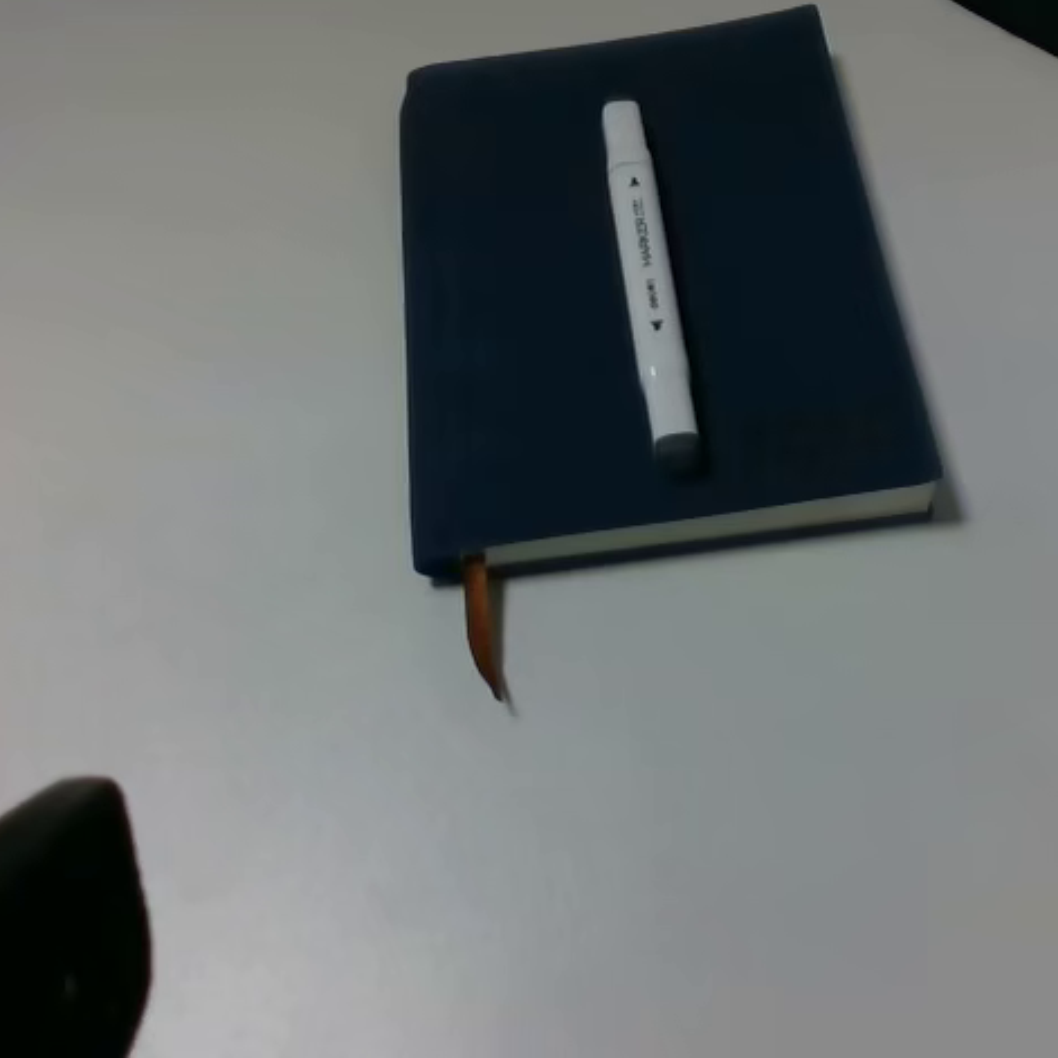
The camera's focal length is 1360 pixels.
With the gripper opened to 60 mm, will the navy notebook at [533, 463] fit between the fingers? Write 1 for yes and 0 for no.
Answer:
0
